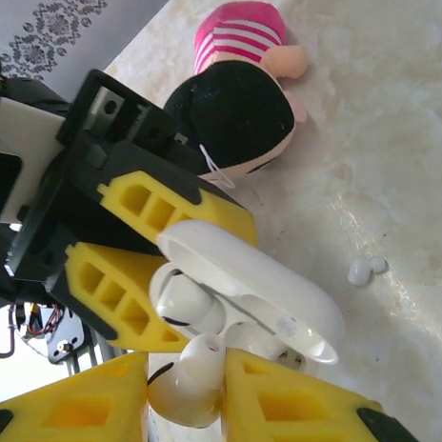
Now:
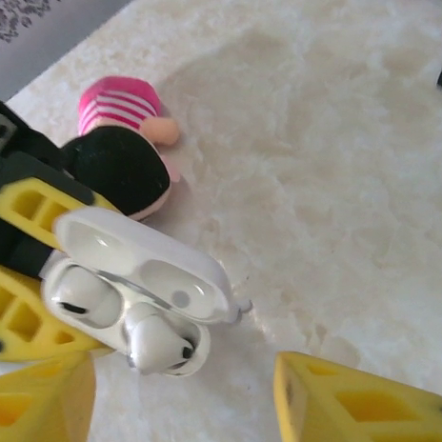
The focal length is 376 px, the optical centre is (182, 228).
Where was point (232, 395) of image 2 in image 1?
[356, 364]
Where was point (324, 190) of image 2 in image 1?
out of view
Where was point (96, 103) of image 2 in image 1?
[213, 36]
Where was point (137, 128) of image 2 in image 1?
[258, 61]
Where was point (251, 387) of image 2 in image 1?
[381, 358]
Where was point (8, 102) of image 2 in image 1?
[127, 46]
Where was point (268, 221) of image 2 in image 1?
[417, 167]
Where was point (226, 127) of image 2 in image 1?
[367, 50]
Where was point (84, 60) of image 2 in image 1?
out of view
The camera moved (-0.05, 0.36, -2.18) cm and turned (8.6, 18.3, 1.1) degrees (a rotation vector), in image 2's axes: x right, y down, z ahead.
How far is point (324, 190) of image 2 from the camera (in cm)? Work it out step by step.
Match in image 1: out of view, so can't triangulate
Estimated depth ≈ 33.2 cm
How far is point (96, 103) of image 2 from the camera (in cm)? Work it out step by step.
Match in image 1: (213, 36)
Lens distortion: small
Corrected for the turn = (213, 36) rotated by (-8.6, -18.3, -1.1) degrees = (90, 100)
Parallax in x = 90 - 96 = -6 px, too small to triangulate
Estimated depth ≈ 37.3 cm
